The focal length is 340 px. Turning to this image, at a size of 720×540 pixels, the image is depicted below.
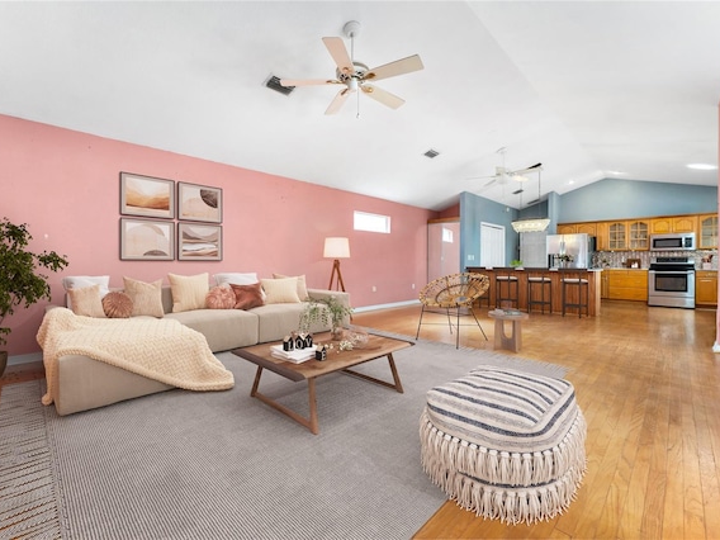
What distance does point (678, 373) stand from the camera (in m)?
3.32

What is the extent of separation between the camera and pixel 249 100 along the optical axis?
12.3ft

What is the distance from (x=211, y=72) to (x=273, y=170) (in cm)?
213

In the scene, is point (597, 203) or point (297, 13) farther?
point (597, 203)

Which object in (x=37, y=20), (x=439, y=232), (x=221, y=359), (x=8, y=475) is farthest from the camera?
(x=439, y=232)

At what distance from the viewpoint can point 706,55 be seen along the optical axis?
3.04m

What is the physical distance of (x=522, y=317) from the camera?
3848 mm

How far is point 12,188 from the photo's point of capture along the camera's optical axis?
10.8 ft

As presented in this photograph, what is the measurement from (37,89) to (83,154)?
76 centimetres

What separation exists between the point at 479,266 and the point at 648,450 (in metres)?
6.48

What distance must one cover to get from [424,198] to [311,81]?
18.0ft

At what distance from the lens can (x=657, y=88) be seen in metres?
3.75

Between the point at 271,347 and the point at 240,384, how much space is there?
626 mm

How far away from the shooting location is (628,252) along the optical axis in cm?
923

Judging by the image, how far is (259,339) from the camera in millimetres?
4148

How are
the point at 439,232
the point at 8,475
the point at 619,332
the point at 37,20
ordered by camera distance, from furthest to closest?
the point at 439,232 > the point at 619,332 > the point at 37,20 > the point at 8,475

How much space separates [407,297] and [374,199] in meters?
2.51

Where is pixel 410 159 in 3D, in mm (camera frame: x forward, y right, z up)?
(5965, 855, 1936)

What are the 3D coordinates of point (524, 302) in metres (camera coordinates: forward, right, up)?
(7.27, 3.41, -0.68)

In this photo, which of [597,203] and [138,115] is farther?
[597,203]

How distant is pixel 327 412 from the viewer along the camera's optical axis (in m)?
2.35

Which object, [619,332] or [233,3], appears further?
[619,332]

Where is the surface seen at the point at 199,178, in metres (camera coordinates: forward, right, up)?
(4.64, -2.25, 1.28)
